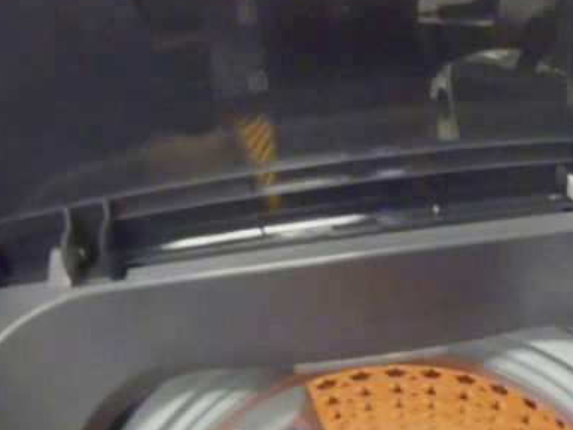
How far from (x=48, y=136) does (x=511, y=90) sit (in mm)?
183

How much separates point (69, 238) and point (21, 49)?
0.302 feet

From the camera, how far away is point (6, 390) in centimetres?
17.2

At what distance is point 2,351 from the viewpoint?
0.565 feet

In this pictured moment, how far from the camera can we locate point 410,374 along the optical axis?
196 mm

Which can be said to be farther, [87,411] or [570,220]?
[87,411]

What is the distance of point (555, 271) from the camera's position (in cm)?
16.9

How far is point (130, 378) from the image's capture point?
0.697 feet

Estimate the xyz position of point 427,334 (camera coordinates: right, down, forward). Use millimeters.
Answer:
(59, 58, 195)

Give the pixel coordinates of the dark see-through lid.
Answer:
(329, 2)

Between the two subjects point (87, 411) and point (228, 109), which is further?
point (87, 411)

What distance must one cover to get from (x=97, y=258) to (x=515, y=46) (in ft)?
0.62

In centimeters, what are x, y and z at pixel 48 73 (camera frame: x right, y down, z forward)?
(-9.6, -6.5, 16.8)

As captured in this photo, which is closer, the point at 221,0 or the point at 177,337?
the point at 221,0

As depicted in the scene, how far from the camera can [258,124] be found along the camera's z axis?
0.594 feet

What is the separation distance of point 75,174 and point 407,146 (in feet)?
0.45

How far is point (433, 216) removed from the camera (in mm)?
181

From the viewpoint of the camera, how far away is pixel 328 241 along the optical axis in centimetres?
18.0
